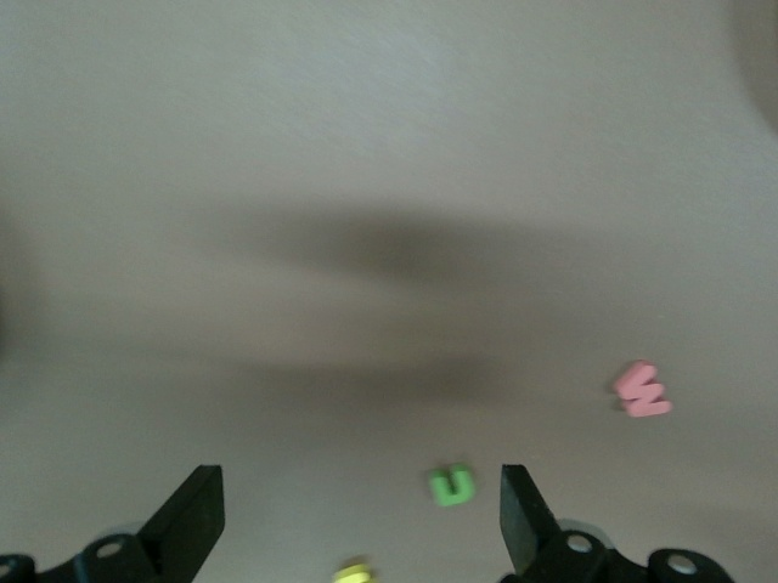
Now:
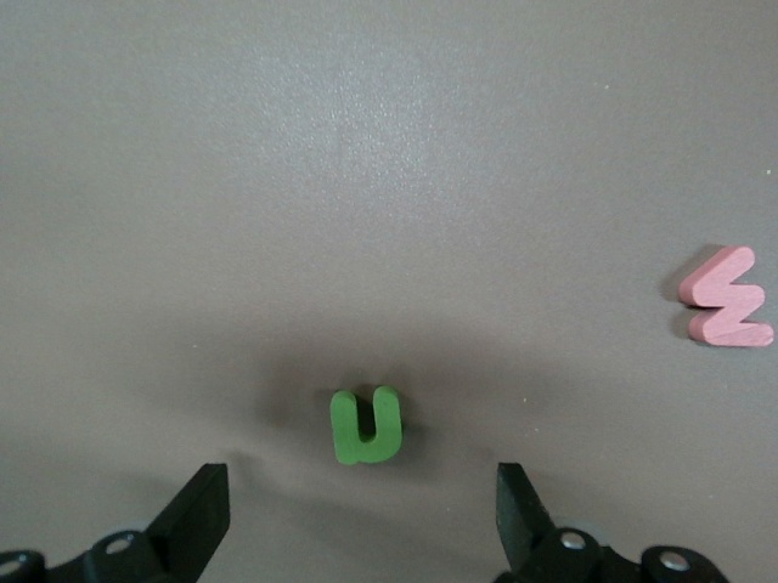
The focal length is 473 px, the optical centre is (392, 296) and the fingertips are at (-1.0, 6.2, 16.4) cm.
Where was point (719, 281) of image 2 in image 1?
[635, 384]
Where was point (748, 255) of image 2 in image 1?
[651, 368]
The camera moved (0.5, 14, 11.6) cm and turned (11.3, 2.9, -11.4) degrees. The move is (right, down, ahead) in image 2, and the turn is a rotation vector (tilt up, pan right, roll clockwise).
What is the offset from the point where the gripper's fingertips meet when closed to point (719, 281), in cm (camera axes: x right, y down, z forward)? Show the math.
In image 1: (635, 384)
Lens distortion: small
With the camera's turn undone = (635, 384) rotated by (-11.3, -2.9, 11.4) degrees = (589, 529)
Parallax in y = 529 - 281 = 248 px
Pixels from centre = 529 - 296 = 233 px
Depth = (focal length * move down - pixels from centre * move ahead) / parallax = (473 * 14 - 233 * 11.6) / 248 = (6622 - 2702.8) / 248 = 3919.2 / 248 = 15.8 cm
Right of the camera = (x - centre x) * depth / focal length = (719 - 392) * 15.8 / 473 = 10.9 cm
Down from the camera = (y - centre y) * depth / focal length = (281 - 296) * 15.8 / 473 = -0.5 cm
Offset = (right, down, depth) - fingertips = (10.9, -0.5, 15.8) - (-1.0, 6.2, 16.4) = (11.9, -6.7, -0.6) cm
If I closed now, would that point be between the fingertips? no
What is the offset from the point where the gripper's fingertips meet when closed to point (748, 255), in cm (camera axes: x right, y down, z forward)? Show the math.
In image 1: (651, 368)
Lens distortion: small
With the camera's turn undone = (651, 368) rotated by (-11.3, -2.9, 11.4) degrees = (606, 514)
Parallax in y = 514 - 255 = 259 px
Pixels from centre = 514 - 296 = 218 px
Depth = (focal length * move down - pixels from centre * move ahead) / parallax = (473 * 14 - 218 * 11.6) / 259 = (6622 - 2528.8) / 259 = 4093.2 / 259 = 15.8 cm
Right of the camera = (x - centre x) * depth / focal length = (748 - 392) * 15.8 / 473 = 11.9 cm
Down from the camera = (y - centre y) * depth / focal length = (255 - 296) * 15.8 / 473 = -1.4 cm
Offset = (right, down, depth) - fingertips = (11.9, -1.4, 15.8) - (-1.0, 6.2, 16.4) = (12.9, -7.6, -0.6) cm
If I closed now, would that point be between the fingertips? no
